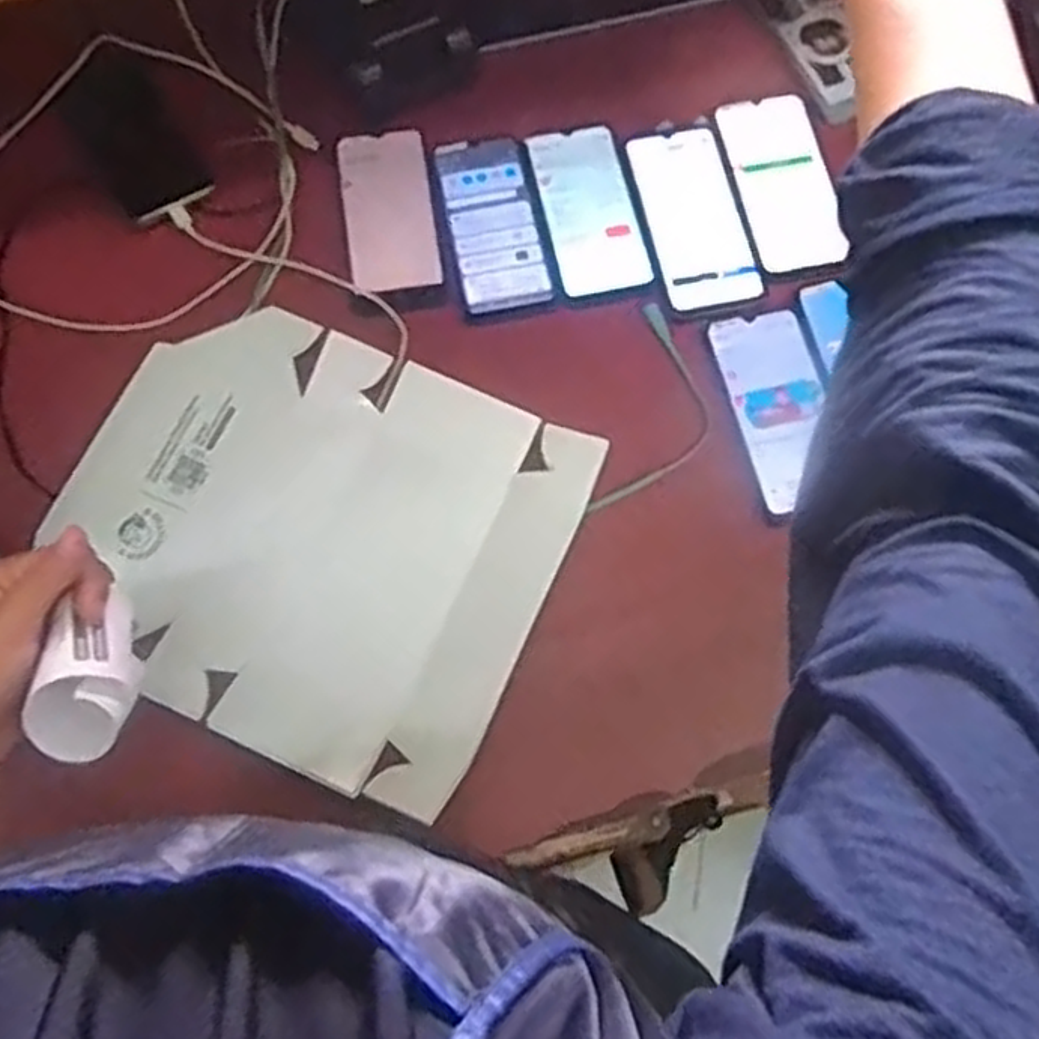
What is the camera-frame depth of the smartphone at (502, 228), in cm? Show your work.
Edge pixels: (475, 141), (512, 312)
Physical size across the view ≈ 13.8 cm
Size in the image = √((512 - 475)² + (312 - 141)²) = 175 px
Focal length ≈ 1010 px
Depth = focal length × physical size / size in the image = 1010 × 13.8 / 175 = 79.6 cm
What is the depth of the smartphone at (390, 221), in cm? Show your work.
Edge pixels: (377, 135), (399, 291)
Physical size across the view ≈ 12.5 cm
Size in the image = √((399 - 377)² + (291 - 135)²) = 158 px
Depth = focal length × physical size / size in the image = 1010 × 12.5 / 158 = 79.9 cm
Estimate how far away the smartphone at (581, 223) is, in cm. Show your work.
Edge pixels: (569, 132), (611, 294)
Physical size across the view ≈ 13.3 cm
Size in the image = √((611 - 569)² + (294 - 132)²) = 167 px
Depth = focal length × physical size / size in the image = 1010 × 13.3 / 167 = 80.4 cm
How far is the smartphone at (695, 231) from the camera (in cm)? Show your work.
Edge pixels: (663, 133), (721, 308)
Physical size across the view ≈ 14.6 cm
Size in the image = √((721 - 663)² + (308 - 133)²) = 184 px
Depth = focal length × physical size / size in the image = 1010 × 14.6 / 184 = 80.1 cm
